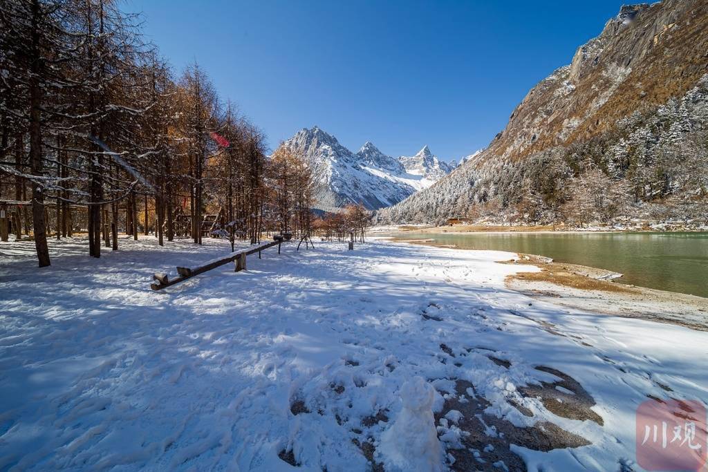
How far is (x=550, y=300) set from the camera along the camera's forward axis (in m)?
7.55

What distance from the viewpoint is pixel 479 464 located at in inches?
87.3

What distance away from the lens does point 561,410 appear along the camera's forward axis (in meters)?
2.88

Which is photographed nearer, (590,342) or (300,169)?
(590,342)

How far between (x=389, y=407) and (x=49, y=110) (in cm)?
1148

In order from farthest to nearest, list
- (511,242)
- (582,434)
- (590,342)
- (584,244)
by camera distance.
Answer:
1. (511,242)
2. (584,244)
3. (590,342)
4. (582,434)

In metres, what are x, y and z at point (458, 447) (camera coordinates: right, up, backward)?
(0.99, -2.02, -2.38)

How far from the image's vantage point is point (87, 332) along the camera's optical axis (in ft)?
12.8

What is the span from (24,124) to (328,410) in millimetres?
12338

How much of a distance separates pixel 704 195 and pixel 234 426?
90751 millimetres

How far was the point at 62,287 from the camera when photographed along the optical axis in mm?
5977

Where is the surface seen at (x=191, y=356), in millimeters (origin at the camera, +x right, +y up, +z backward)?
(-2287, -1690, -3502)

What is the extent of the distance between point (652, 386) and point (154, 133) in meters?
17.2

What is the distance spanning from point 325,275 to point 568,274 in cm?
1172

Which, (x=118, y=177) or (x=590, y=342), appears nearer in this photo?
(x=590, y=342)

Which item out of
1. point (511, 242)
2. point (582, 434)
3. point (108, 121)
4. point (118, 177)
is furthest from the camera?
point (511, 242)

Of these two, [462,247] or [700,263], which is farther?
[462,247]

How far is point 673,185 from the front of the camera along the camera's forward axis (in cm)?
5778

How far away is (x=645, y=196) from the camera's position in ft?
200

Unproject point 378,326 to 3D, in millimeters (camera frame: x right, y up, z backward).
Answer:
(488, -1800, -4953)

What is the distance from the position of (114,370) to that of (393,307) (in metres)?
4.90

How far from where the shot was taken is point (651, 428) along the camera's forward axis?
2621mm

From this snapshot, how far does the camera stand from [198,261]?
10086 mm
